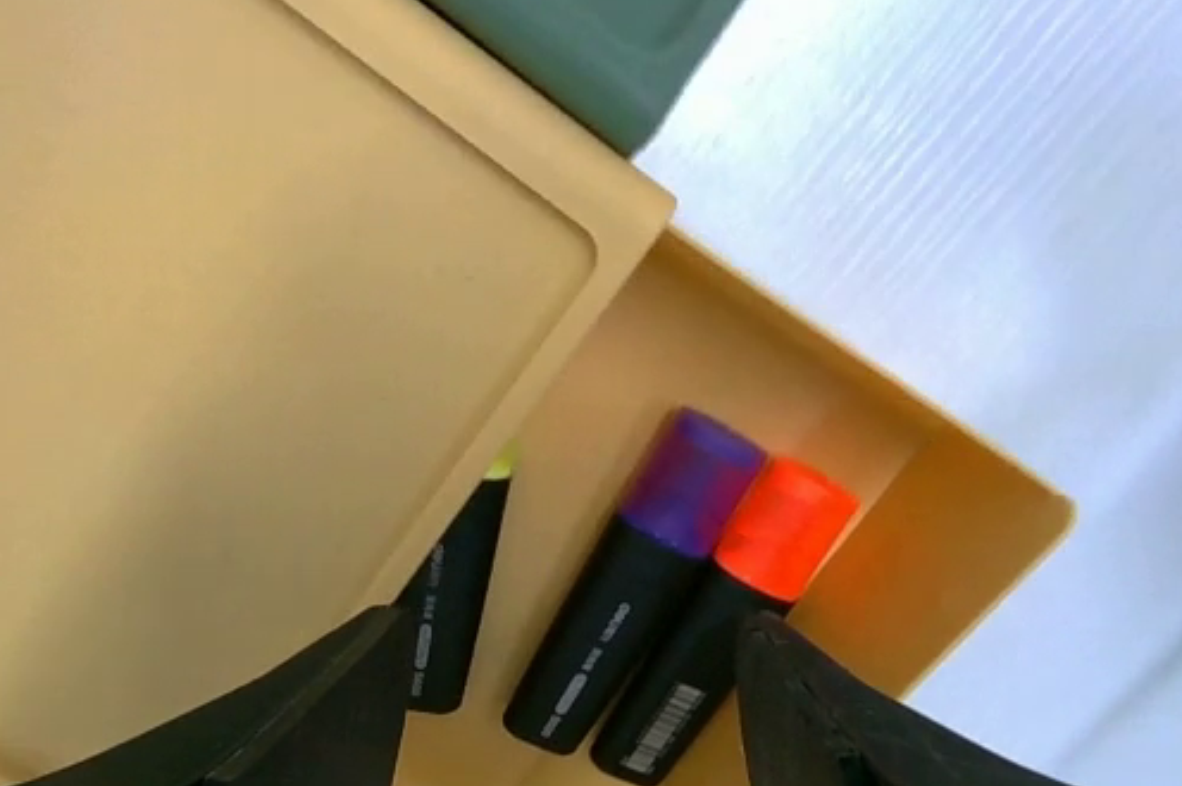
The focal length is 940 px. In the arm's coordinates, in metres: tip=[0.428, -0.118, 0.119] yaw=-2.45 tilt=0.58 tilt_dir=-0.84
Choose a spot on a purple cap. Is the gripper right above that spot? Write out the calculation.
Purple cap: at (701, 468)
Going straight down, the gripper lands at: (589, 471)
Error right in the picture ≈ 0.029 m
Error up in the picture ≈ 0.005 m
Picture right, in the arm's axes = (cos(yaw), sin(yaw)) = (cos(-2.45), sin(-2.45)) = (-0.770, -0.638)
Picture up, in the arm's axes = (-sin(yaw), cos(yaw)) = (0.638, -0.770)
Move = error right * picture right + error up * picture up = 0.029 * (-0.770, -0.638) + 0.005 * (0.638, -0.770) = (-0.019, -0.022) m
New position = tip + move = (0.428, -0.118) + (-0.019, -0.022) = (0.409, -0.140) m
Distance to move = sqrt((-0.019)^2 + (-0.022)^2) = 0.029 m
Lined up (within 0.02 m)? 0.029 >= 0.02, so no
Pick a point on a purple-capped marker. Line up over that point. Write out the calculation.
Purple-capped marker: at (642, 568)
Going straight down, the gripper lands at: (589, 471)
Error right in the picture ≈ 0.014 m
Error up in the picture ≈ -0.022 m
Picture right, in the arm's axes = (cos(yaw), sin(yaw)) = (cos(-2.45), sin(-2.45)) = (-0.770, -0.638)
Picture up, in the arm's axes = (-sin(yaw), cos(yaw)) = (0.638, -0.770)
Move = error right * picture right + error up * picture up = 0.014 * (-0.770, -0.638) + (-0.022) * (0.638, -0.770) = (-0.025, 0.008) m
New position = tip + move = (0.428, -0.118) + (-0.025, 0.008) = (0.403, -0.110) m
Distance to move = sqrt((-0.025)^2 + 0.008^2) = 0.026 m
Lined up before moving (within 0.02 m)? 0.026 >= 0.02, so no
